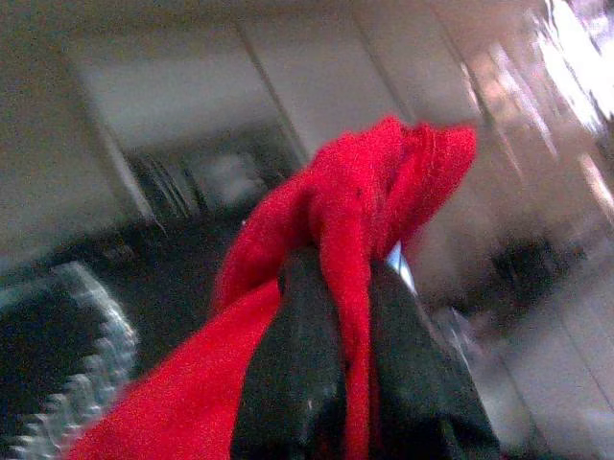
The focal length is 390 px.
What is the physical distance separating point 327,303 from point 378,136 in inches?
1.91

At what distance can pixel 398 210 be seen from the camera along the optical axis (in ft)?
0.310

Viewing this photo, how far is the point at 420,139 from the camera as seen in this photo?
101 mm

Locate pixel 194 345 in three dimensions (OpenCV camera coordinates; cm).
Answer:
(-3.0, 3.0, 9.9)

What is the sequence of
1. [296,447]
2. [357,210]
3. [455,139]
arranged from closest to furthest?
1. [296,447]
2. [357,210]
3. [455,139]

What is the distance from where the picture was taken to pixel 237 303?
0.343ft

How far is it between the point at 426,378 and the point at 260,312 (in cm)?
4.4

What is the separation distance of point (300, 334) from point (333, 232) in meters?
0.021

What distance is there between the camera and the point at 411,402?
5.5 centimetres

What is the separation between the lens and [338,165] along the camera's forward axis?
0.088 meters

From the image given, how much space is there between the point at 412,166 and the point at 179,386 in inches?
2.98

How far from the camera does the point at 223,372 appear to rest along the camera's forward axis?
3.32 inches

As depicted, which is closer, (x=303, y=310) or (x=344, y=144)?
(x=303, y=310)

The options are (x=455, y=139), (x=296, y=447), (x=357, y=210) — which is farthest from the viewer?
(x=455, y=139)

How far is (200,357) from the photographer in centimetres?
9.3

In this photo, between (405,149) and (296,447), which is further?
(405,149)

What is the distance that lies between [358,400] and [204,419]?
37 mm

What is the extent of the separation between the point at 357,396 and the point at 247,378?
0.057 ft

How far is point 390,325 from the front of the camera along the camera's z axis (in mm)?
63

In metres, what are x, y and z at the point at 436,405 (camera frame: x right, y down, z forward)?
(0.018, 0.025, 0.055)

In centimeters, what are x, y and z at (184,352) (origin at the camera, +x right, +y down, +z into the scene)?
(-3.2, 3.1, 10.0)

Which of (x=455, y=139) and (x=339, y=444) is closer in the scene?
(x=339, y=444)

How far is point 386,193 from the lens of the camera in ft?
0.304
